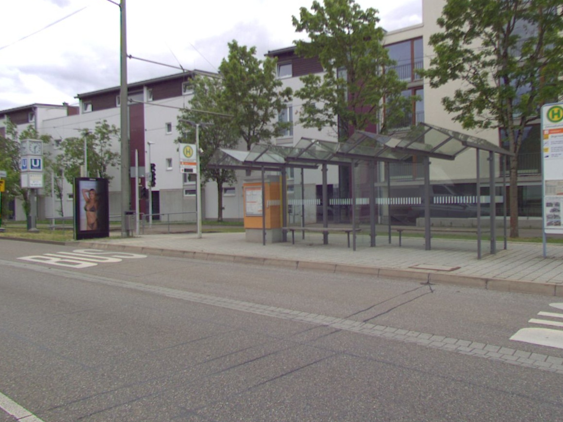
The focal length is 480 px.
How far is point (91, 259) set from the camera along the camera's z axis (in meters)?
13.6

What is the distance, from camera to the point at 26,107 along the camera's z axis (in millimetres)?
46652

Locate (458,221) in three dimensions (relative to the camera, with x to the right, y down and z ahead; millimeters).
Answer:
(8774, 507, 24144)

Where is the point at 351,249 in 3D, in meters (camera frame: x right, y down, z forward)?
(1.79, 0.95, 12.42)

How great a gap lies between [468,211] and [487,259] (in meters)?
14.8

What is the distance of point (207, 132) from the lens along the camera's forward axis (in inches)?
1198

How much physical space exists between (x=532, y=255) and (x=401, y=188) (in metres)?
17.4

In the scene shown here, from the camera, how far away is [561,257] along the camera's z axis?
32.2ft

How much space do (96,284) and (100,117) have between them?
1382 inches

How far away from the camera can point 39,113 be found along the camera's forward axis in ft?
152

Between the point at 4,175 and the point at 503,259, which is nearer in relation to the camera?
the point at 503,259

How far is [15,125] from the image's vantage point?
4440 cm

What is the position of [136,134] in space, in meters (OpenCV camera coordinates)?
(-11.78, -6.00, 39.00)

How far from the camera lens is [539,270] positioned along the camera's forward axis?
8.70 m

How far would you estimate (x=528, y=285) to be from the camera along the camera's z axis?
757 centimetres

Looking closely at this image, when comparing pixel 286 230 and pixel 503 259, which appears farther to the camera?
pixel 286 230

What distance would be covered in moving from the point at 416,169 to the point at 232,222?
13832 mm

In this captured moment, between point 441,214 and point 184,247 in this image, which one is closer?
point 184,247

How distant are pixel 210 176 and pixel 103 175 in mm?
11762

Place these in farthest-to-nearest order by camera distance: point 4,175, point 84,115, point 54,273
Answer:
point 84,115 → point 4,175 → point 54,273

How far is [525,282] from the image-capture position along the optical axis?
7.60 metres

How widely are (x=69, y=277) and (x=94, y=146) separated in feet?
97.0

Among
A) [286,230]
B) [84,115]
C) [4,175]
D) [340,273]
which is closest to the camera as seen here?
[340,273]
